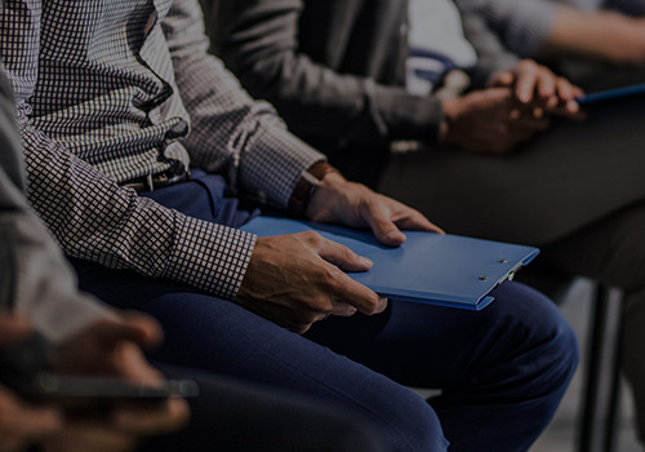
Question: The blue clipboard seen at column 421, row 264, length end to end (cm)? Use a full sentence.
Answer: The length of the blue clipboard seen at column 421, row 264 is about 31.3 centimetres.

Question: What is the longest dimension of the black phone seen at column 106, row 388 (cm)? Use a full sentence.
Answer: Based on the photo, the length of the black phone seen at column 106, row 388 is estimated at 13.0 centimetres.

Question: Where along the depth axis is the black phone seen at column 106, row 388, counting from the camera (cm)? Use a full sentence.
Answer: In this image, the depth of the black phone seen at column 106, row 388 is roughly 94.5 centimetres.

